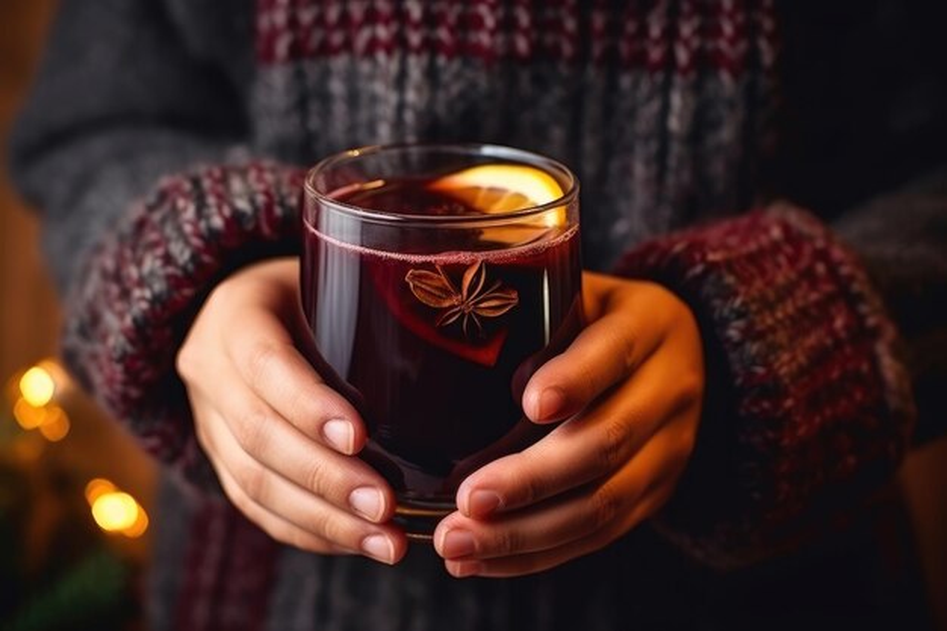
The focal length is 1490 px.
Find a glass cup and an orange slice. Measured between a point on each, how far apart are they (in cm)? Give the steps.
Glass cup: pixel (437, 303), depth ≈ 40.3 cm
Orange slice: pixel (507, 195), depth ≈ 44.6 cm
Gap in the image plane ≈ 3.8 cm
Depth gap = 44.6 - 40.3 = 4.3 cm
Distance = √(gap in the image plane² + depth gap²) = √(3.8² + 4.3²) = 5.7 cm
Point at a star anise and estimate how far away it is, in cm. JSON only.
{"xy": [462, 297], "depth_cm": 40.2}
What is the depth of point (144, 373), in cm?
50.4
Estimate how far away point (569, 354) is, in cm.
41.9
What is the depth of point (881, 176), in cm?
66.1
